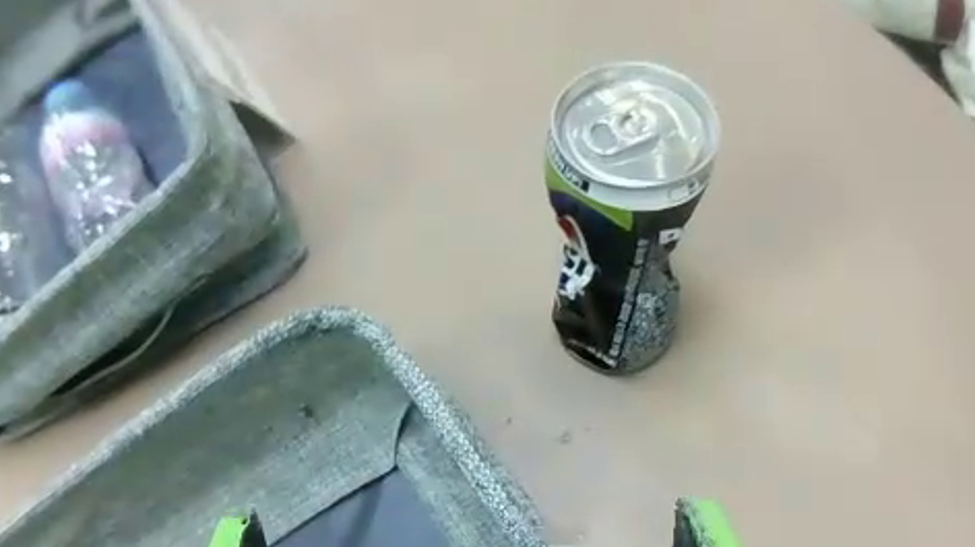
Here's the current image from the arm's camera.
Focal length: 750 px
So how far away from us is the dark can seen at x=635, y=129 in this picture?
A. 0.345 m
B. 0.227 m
B.
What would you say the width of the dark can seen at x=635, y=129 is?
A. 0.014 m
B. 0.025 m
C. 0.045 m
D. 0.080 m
C.
